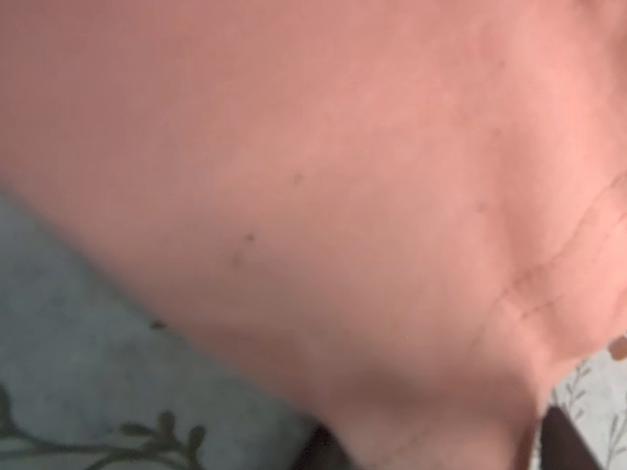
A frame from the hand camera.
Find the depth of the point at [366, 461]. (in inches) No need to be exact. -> 4
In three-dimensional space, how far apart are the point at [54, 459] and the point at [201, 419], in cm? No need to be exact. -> 2
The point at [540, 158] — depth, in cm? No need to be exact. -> 8
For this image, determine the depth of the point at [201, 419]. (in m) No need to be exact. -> 0.10
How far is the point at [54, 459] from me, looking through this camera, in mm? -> 102
